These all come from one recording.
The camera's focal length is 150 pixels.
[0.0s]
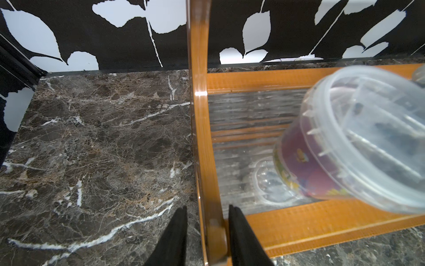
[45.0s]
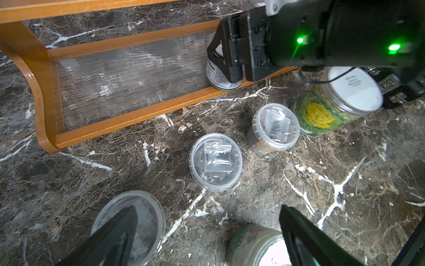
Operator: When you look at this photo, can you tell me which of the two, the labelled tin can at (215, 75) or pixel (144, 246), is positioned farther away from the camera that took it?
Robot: labelled tin can at (215, 75)
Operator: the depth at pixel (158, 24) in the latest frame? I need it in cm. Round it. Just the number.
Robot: 37
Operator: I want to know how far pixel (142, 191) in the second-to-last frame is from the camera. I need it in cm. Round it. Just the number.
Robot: 25
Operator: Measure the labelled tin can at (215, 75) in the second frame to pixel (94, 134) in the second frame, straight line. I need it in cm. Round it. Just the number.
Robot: 21
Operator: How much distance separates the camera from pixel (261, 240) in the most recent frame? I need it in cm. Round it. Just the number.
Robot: 15
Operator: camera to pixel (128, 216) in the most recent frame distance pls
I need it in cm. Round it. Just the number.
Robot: 8
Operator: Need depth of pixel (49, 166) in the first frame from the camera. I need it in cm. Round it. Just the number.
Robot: 26
